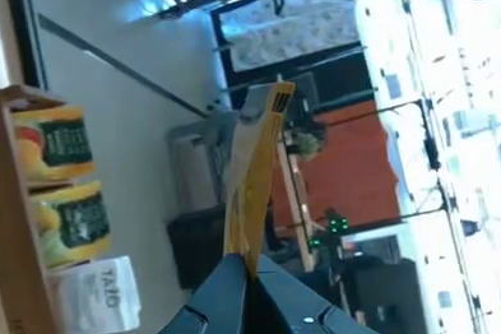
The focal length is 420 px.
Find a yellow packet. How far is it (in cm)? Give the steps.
Pixel: (69, 208)
Edge pixels: (65, 187), (80, 261)
Size in pixels = √((80 - 65)² + (261 - 187)²) = 76 px
True size ≈ 7.1 cm
Distance from the camera = focal length · true size / size in pixels = 420 · 7.1 / 76 = 39.2 cm
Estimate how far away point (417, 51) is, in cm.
347.7
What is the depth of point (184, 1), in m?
3.42
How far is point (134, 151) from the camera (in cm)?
259.5
